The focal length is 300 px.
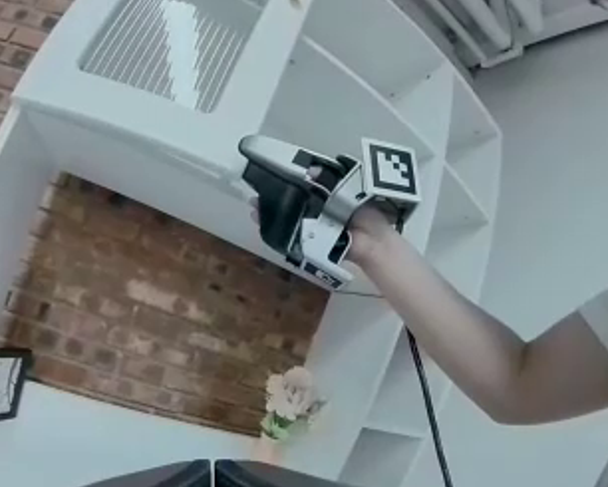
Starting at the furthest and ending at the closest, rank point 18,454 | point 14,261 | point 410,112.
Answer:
point 410,112 → point 14,261 → point 18,454

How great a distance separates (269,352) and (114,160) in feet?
1.971

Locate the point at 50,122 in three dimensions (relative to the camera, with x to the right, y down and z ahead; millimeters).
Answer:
(-300, -175, 292)

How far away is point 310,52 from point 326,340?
598 mm

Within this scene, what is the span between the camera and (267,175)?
1.153ft

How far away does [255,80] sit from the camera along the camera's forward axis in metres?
0.417

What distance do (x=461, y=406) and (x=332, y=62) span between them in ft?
2.648

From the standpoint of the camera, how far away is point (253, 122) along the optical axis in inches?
16.08

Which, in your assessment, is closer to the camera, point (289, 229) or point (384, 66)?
point (289, 229)

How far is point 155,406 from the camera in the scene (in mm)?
578

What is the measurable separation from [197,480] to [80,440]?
0.598 meters

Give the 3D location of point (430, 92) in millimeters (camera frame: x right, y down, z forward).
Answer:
(340, -399, 797)

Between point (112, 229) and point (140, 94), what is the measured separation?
34.9cm

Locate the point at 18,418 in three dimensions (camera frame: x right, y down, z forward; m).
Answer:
(-0.537, 0.320, 0.337)

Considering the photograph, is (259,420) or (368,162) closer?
(368,162)

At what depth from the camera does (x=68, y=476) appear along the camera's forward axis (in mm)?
285

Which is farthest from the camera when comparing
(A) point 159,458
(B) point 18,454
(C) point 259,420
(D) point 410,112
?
(D) point 410,112

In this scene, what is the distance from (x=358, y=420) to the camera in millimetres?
537

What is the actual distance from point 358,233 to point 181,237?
0.462 metres

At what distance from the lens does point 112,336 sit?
1.771 ft

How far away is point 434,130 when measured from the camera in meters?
0.734

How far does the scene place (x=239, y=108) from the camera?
0.399 metres

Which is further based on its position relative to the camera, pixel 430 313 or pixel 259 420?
pixel 259 420
